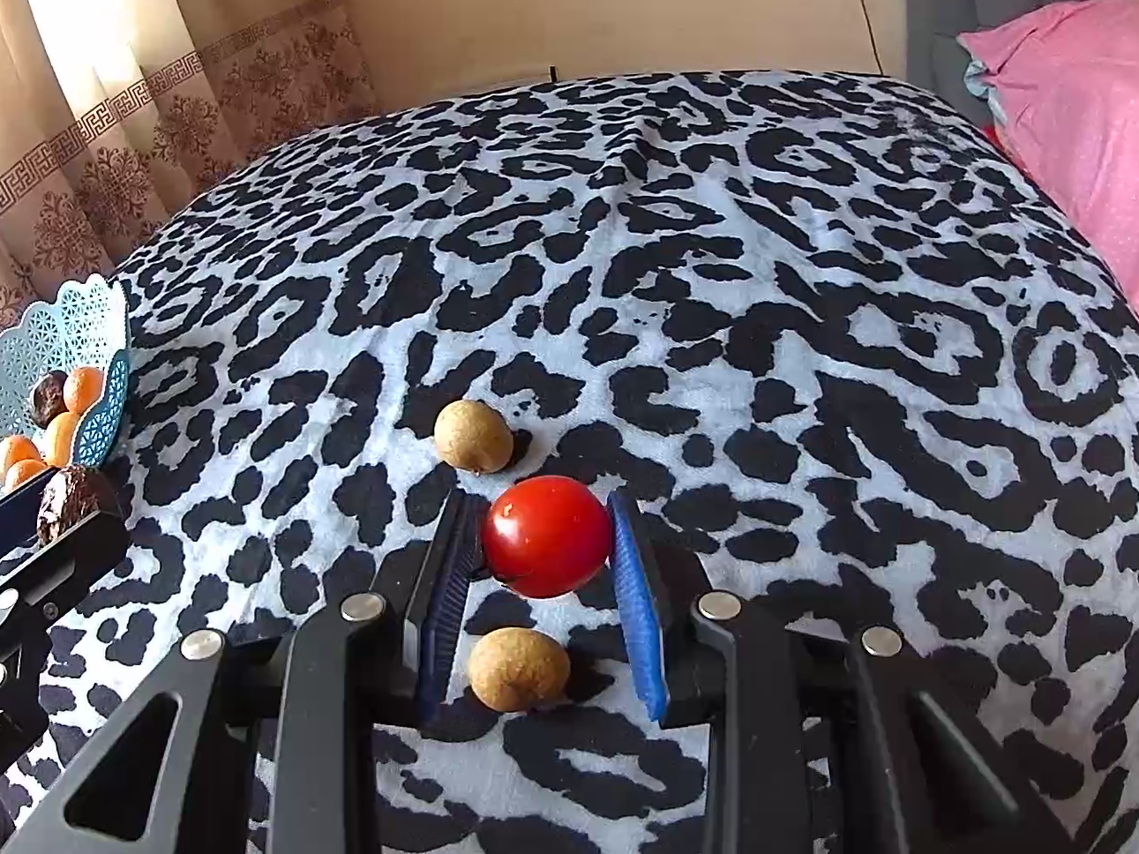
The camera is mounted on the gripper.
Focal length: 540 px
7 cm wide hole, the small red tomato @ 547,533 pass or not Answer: Yes.
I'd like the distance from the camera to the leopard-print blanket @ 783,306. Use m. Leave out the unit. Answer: 0.222
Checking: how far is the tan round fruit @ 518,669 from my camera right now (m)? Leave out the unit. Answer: 0.129
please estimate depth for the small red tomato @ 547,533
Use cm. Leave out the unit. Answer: 10.6
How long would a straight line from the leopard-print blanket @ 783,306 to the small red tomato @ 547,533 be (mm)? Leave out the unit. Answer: 167
